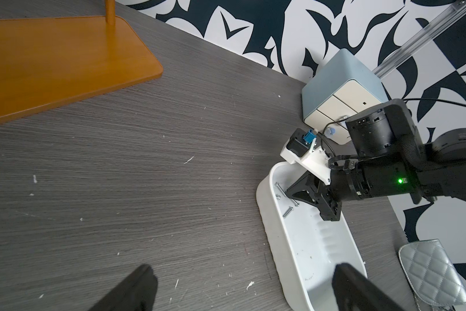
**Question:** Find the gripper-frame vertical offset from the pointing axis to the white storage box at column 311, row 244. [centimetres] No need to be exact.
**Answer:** Move 22 cm down.

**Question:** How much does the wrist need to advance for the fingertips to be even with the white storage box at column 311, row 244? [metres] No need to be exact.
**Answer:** 0.22 m along the approach axis.

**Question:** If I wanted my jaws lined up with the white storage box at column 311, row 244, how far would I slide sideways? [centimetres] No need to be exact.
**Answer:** It comes to 15 cm right.

